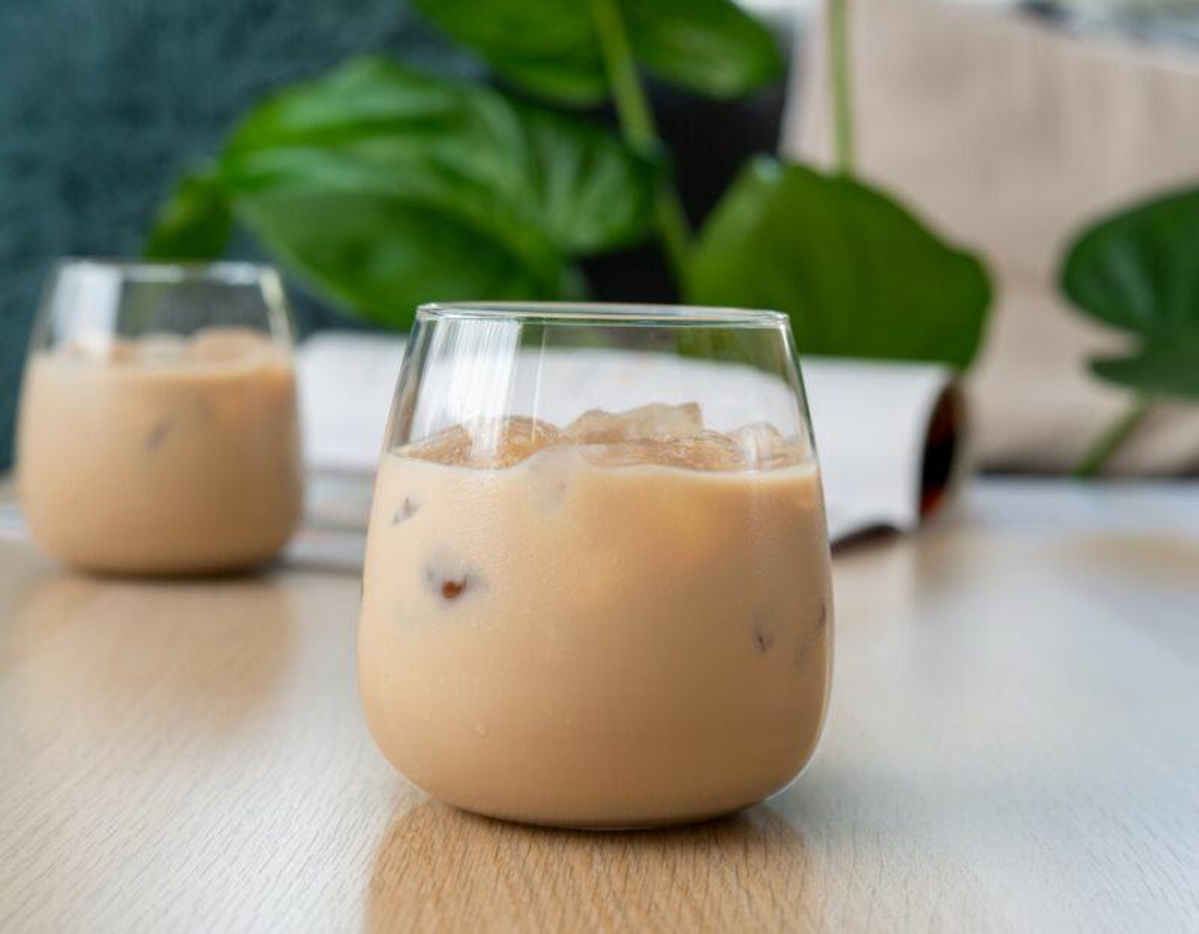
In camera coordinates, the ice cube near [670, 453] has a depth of 457 millimetres.
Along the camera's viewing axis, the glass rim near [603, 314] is 467 millimetres out.
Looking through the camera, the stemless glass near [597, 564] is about 452 millimetres away.
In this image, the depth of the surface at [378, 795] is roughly 491 millimetres.
